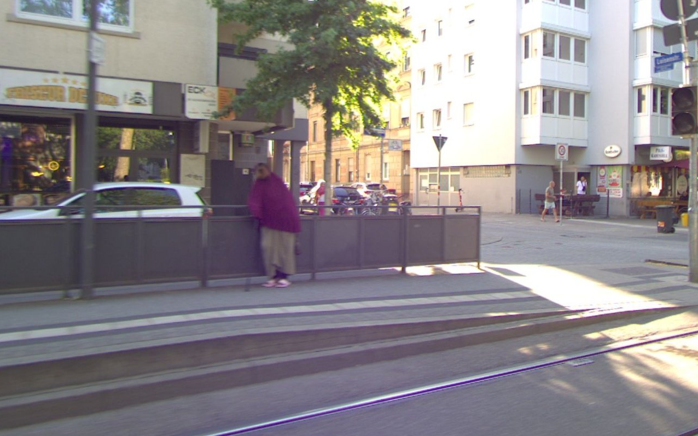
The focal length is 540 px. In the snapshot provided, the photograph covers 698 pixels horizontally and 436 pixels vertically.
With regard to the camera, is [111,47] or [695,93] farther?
[111,47]

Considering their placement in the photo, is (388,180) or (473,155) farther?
(388,180)

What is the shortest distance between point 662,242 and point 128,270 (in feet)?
43.0

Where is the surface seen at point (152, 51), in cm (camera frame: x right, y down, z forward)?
(-520, -428, 1445)

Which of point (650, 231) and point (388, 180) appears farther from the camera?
point (388, 180)

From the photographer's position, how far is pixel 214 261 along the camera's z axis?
670cm

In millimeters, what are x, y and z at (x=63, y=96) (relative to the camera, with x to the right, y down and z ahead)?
(-6178, -2546, 12031)

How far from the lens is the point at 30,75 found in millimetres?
11746

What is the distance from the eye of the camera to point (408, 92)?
1368 inches

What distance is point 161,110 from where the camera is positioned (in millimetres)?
13078

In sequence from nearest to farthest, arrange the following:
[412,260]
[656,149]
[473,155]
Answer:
[412,260]
[656,149]
[473,155]

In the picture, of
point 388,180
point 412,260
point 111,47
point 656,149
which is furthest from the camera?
point 388,180

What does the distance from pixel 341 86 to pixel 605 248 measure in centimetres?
745

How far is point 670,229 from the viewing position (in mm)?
17472

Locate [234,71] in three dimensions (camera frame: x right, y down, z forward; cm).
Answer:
(-353, -435, 1663)

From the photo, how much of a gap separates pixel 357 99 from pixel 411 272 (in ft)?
23.3

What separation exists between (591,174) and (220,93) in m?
20.5

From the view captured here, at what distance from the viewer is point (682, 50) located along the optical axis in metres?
8.39

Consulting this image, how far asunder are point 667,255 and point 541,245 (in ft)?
9.34

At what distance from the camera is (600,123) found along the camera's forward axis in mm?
25997

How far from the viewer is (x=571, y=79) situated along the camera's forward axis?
26329 millimetres

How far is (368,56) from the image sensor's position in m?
12.1

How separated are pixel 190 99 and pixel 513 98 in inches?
707
